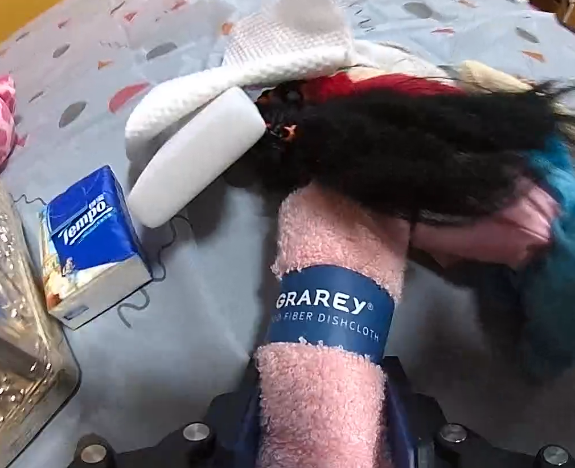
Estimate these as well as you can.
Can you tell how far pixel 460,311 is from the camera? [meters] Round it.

0.14

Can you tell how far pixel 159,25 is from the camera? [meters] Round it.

0.32

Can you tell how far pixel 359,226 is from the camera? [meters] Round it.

0.12

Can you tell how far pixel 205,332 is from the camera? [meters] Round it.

0.14

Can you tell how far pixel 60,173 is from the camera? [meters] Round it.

0.21

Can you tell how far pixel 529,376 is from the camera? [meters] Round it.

0.11

